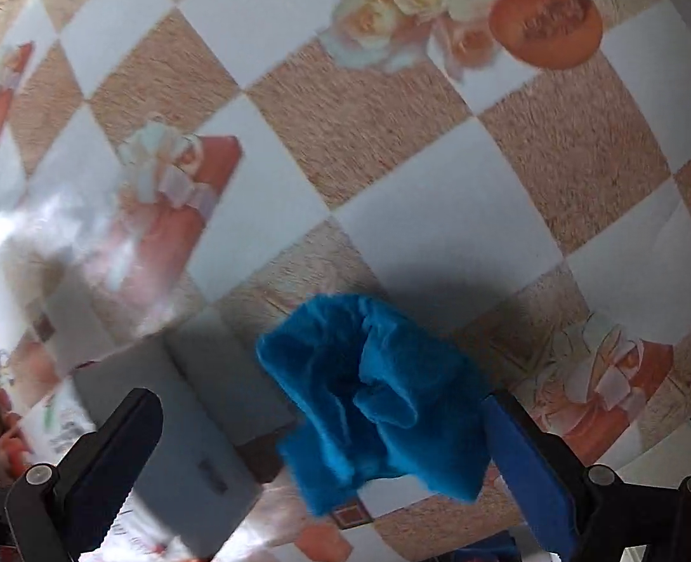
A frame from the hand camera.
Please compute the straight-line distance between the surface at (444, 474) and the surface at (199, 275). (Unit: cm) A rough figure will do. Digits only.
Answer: 12
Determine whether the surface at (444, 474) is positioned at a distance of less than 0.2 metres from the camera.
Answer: Yes
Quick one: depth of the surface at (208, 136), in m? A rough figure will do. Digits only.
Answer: 0.15
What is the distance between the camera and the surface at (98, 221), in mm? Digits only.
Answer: 165
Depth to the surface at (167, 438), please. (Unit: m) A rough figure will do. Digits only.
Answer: 0.14
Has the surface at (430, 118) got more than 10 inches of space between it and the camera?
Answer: No
